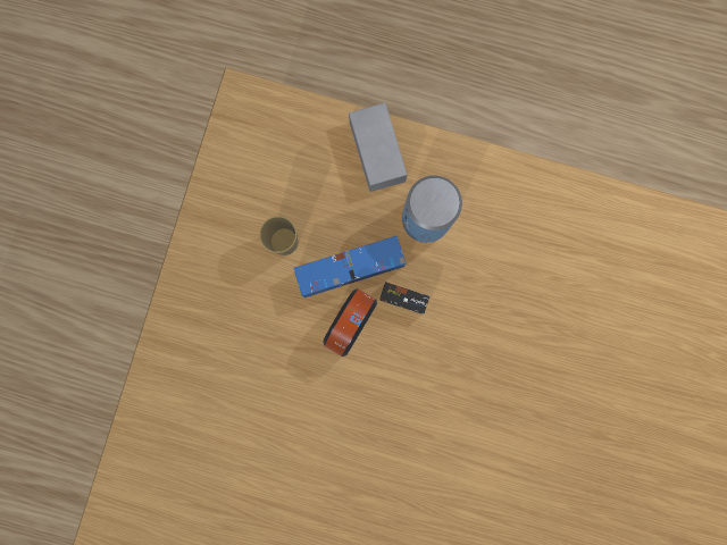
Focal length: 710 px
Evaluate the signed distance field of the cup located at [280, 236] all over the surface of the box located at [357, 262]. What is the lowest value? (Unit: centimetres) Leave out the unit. 2.1
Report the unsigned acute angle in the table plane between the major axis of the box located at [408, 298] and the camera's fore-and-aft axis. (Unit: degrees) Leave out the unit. 69
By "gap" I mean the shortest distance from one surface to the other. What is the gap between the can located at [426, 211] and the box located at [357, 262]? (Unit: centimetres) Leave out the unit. 1.7
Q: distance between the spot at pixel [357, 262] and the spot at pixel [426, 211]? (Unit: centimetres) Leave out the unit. 12.4
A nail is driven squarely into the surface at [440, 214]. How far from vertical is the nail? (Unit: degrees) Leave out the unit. 0
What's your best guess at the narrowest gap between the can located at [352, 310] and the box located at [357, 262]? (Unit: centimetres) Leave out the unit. 1.2
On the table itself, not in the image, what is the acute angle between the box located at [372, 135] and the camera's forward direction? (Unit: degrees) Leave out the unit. 13
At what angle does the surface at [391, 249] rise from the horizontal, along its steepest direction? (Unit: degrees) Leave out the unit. 0
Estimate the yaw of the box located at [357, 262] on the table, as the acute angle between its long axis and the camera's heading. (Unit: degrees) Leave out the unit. 76
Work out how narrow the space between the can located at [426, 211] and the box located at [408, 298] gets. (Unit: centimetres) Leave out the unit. 6.7
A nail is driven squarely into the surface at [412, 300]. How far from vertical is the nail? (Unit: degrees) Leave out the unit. 0
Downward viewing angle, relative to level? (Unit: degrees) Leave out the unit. 85
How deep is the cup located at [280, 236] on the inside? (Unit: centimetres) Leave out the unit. 6.7
